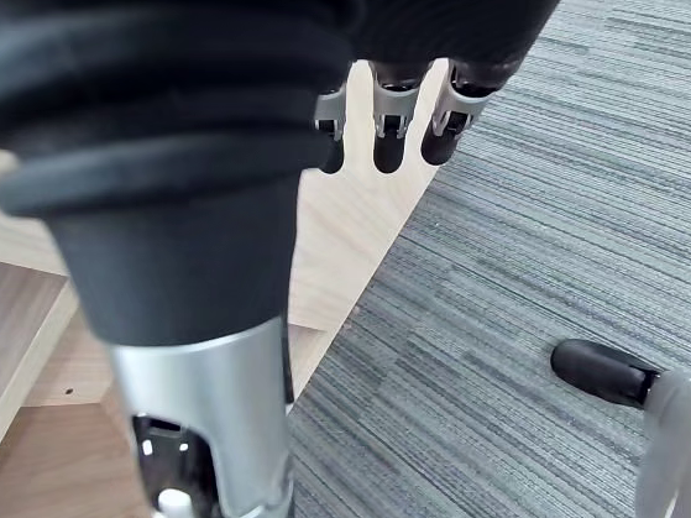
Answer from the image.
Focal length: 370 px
(1) distance the spot at (407, 496) and the spot at (386, 157)
In millimetres, please. Number only.
Solution: 567
(2) Of the spot at (30, 308) and the spot at (407, 496), which has the smaller depth?
Solution: spot at (30, 308)
(3) Work out how much farther the spot at (340, 340) lies from the camera than the spot at (386, 157) does. In millimetres, please. Number only.
Solution: 487
(4) Looking at this photo, what's the depth of the spot at (645, 32)? In millimetres, please. Number only.
Solution: 618
(5) What's the depth to the spot at (459, 512)? In millimetres, please. Number only.
Solution: 540
